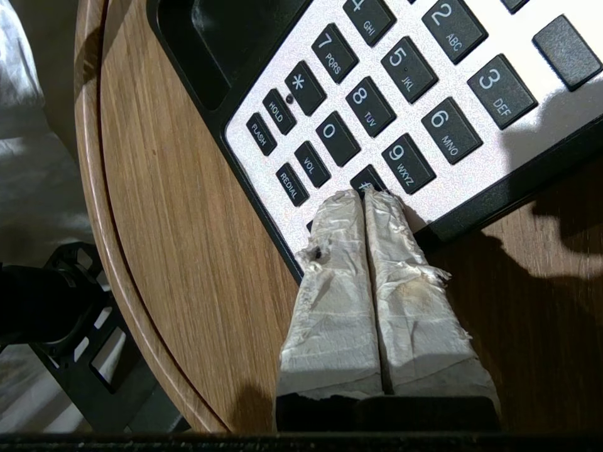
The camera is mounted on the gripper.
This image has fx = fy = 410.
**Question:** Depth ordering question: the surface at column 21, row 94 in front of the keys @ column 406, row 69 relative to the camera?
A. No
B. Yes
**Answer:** A

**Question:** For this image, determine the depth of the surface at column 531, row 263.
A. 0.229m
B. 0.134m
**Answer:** B

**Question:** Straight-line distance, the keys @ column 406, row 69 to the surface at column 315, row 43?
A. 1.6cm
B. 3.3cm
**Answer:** B

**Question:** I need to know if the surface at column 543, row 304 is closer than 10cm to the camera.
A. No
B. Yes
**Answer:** A

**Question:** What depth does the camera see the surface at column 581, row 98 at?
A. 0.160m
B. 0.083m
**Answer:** B

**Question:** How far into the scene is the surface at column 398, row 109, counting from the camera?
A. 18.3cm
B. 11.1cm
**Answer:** B

